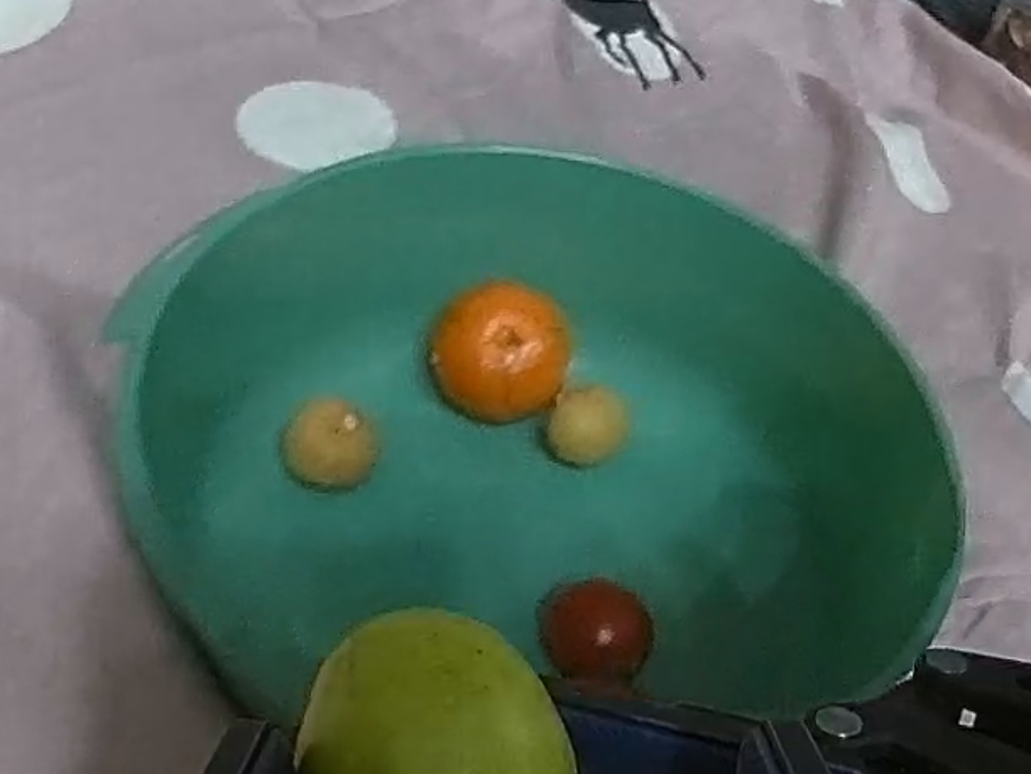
* **the orange at <501, 345> grip opening (mm):** 43
* **distance from the orange at <501, 345> to the small red tomato at <595, 627> (mm):** 95
* **front-most of the orange at <501, 345>, the small red tomato at <595, 627>:** small red tomato
